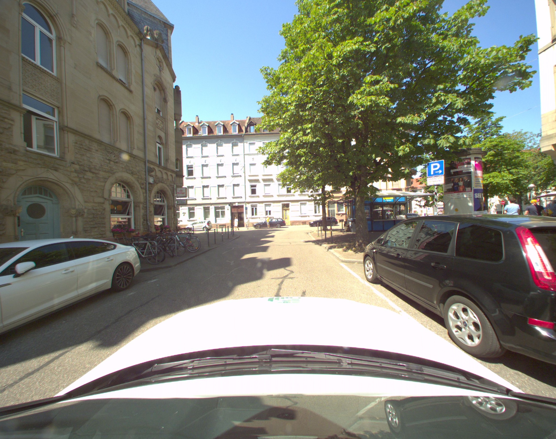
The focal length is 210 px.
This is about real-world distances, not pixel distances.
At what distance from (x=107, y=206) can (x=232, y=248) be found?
635 centimetres

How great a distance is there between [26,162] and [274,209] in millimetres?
29287

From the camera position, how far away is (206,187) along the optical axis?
3562 cm

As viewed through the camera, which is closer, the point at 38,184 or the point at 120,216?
the point at 38,184

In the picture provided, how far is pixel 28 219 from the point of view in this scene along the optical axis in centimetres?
743

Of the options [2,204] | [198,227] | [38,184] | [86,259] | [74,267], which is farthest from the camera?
[198,227]

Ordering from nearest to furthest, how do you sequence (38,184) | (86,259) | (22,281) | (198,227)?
(22,281) < (86,259) < (38,184) < (198,227)

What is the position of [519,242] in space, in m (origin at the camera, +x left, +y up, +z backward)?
(-2.34, -0.24, -2.04)

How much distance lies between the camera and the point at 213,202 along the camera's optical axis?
116ft

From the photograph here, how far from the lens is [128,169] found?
1171 centimetres

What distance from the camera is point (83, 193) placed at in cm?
899

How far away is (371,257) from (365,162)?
3.41 meters

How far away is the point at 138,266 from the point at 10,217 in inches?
196

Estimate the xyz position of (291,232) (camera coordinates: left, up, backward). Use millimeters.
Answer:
(-964, -1398, -20703)

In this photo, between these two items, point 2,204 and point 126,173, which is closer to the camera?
point 2,204

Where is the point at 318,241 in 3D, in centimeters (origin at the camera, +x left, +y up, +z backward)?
(-220, -142, -1260)

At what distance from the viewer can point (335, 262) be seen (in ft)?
23.2

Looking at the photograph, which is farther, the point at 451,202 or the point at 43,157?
the point at 451,202

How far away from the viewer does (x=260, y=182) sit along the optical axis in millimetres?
35346

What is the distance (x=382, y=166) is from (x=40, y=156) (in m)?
13.3

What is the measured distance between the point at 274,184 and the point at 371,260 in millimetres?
31358

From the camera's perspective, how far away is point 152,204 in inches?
535

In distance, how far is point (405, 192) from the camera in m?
15.5
